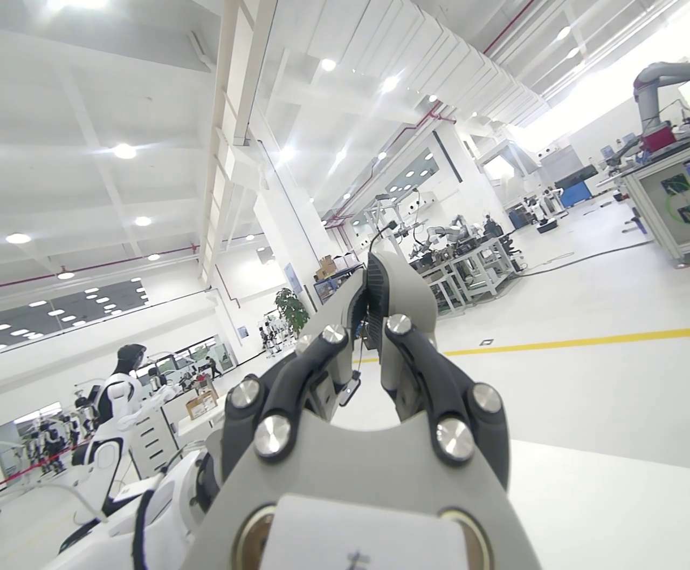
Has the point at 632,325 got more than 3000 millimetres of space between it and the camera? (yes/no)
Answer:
No
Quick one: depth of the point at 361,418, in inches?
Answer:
Close to 87.3 inches.
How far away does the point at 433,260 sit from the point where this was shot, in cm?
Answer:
Its depth is about 442.4 centimetres.
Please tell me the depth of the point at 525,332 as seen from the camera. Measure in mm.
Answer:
2282 millimetres, roughly.
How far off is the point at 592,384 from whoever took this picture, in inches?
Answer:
Close to 54.3 inches.
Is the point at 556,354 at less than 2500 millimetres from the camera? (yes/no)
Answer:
Yes
